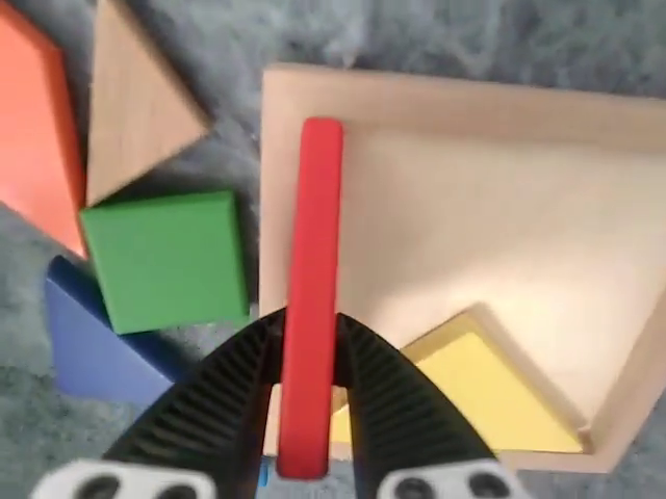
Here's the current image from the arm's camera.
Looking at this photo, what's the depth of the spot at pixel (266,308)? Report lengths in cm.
about 13.0 centimeters
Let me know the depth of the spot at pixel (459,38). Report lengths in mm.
about 104 millimeters
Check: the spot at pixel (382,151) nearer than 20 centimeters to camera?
yep
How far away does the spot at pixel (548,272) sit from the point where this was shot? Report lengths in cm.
about 13.1 centimeters
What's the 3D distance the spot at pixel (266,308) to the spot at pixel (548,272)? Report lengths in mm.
about 78 millimeters
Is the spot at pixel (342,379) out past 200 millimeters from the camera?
nope
